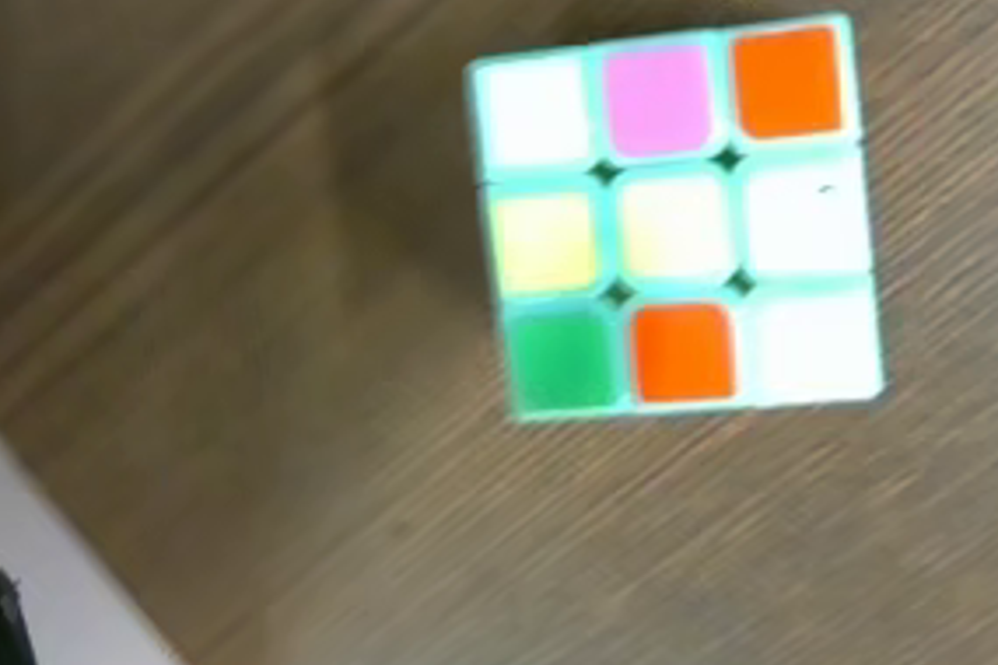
the colour cube real width:
5.5 cm
camera range to the colour cube:
16.5 cm
